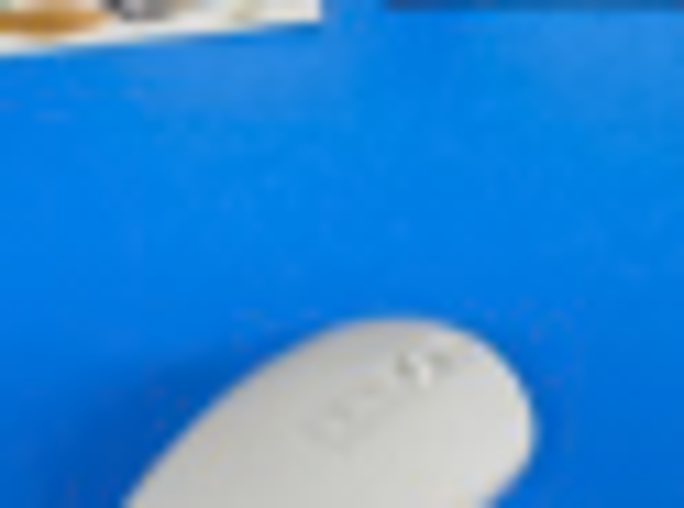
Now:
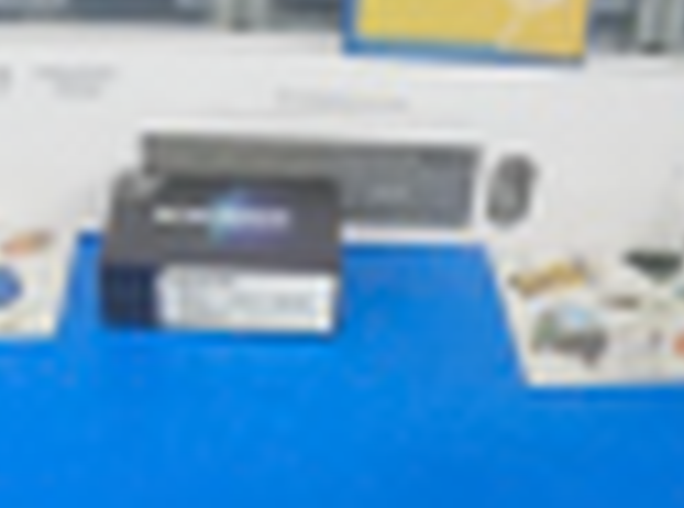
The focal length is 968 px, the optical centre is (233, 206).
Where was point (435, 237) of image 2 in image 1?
out of view
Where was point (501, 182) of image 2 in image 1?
out of view
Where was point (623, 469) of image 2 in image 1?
out of view
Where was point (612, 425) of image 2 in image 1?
out of view
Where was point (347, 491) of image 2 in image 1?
out of view
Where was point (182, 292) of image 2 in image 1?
out of view
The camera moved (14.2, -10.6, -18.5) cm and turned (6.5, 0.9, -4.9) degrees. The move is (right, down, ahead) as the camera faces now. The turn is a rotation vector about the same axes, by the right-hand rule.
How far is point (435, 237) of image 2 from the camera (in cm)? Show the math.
Match in image 1: out of view, so can't triangulate
Estimated depth ≈ 64.7 cm
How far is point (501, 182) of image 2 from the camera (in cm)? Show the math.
Match in image 1: out of view, so can't triangulate
Estimated depth ≈ 61.9 cm
